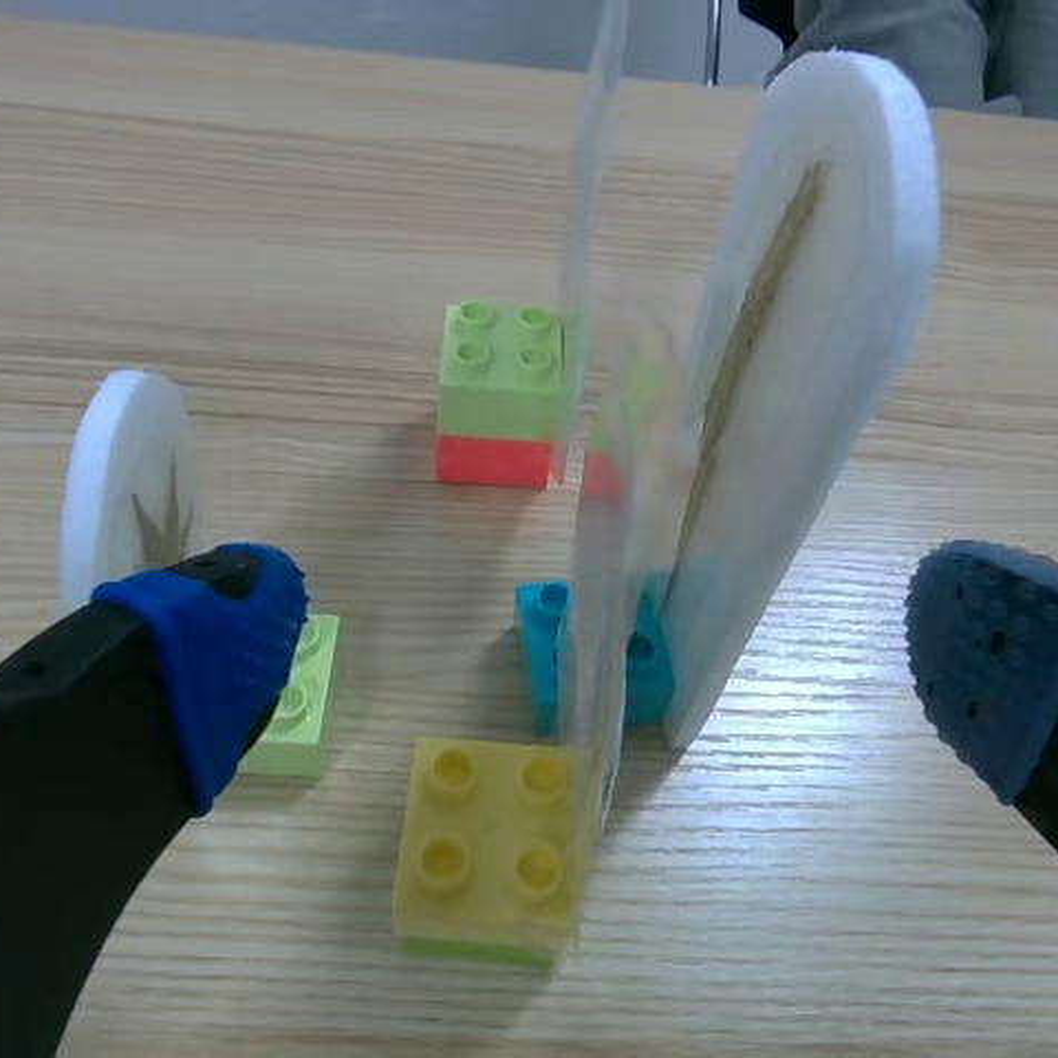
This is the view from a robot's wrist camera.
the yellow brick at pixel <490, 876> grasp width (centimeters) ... 3
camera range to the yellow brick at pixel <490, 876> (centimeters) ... 16
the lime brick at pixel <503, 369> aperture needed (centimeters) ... 3
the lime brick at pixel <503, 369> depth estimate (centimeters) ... 22
